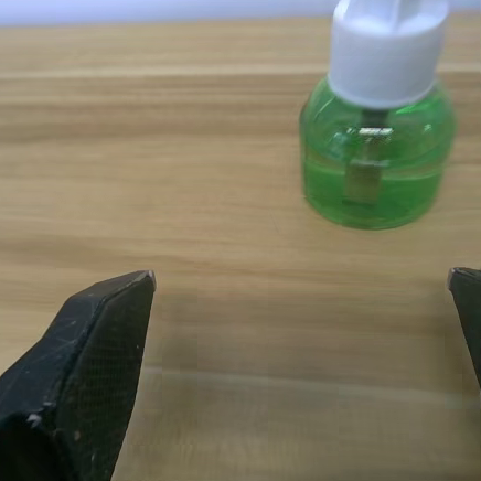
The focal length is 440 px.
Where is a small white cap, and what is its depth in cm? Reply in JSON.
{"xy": [386, 27], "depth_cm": 9.1}
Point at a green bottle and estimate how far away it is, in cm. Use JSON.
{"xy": [376, 120], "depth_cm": 11.0}
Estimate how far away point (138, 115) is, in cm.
19.3
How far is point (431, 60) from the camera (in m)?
0.099
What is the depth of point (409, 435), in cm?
9.5
